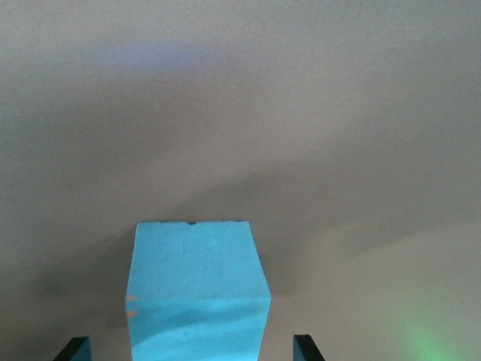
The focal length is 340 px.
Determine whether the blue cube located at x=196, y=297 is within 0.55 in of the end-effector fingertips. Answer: Nope.
